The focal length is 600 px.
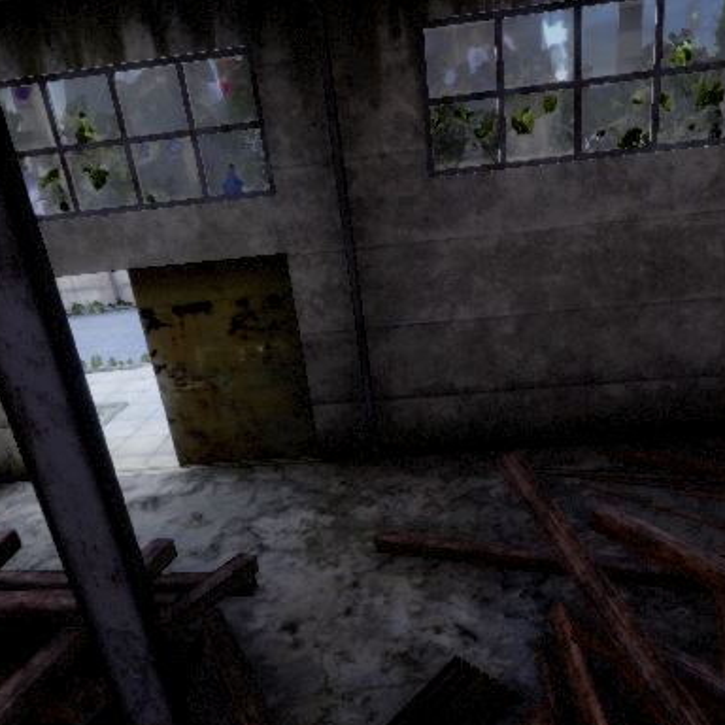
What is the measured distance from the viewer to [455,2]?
862 centimetres

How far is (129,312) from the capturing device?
27.2 meters

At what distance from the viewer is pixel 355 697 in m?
6.20

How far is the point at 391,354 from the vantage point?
34.2 feet

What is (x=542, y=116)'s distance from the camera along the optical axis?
25750 mm

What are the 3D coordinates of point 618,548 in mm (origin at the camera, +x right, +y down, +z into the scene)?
(3434, 2504, 7873)

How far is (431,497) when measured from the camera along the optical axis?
9660 millimetres

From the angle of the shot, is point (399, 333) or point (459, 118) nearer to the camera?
point (399, 333)

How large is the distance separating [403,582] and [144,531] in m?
4.53

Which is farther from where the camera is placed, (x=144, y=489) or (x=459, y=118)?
(x=459, y=118)

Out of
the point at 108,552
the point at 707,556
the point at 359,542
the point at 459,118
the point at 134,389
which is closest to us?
the point at 108,552

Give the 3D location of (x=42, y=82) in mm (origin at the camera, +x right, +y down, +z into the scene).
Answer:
(-4876, -4258, 9631)

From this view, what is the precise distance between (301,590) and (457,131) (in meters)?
27.8

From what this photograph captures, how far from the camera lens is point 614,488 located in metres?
9.15

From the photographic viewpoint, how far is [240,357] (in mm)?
10975

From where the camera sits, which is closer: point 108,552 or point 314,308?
point 108,552

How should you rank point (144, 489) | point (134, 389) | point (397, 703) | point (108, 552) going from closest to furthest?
point (108, 552) → point (397, 703) → point (144, 489) → point (134, 389)

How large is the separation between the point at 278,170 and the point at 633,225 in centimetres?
557

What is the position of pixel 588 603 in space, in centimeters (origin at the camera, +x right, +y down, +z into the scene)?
(184, 197, 477)

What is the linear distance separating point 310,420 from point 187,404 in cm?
232

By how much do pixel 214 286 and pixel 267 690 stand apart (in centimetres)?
656

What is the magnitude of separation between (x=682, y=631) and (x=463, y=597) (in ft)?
8.10

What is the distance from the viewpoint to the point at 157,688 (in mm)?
2544
